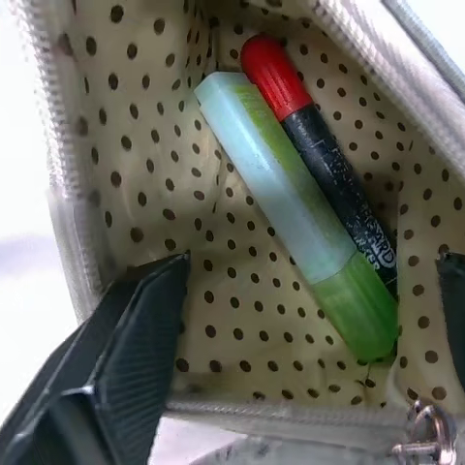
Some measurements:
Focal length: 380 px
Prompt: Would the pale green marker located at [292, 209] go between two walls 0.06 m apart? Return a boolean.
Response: True

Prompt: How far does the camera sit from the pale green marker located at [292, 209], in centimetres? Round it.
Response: 16 cm

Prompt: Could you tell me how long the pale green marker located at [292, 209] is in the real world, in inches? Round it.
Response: 5 in

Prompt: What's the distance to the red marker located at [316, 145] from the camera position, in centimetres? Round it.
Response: 17 cm

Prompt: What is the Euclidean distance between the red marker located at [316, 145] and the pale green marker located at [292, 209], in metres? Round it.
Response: 0.03 m

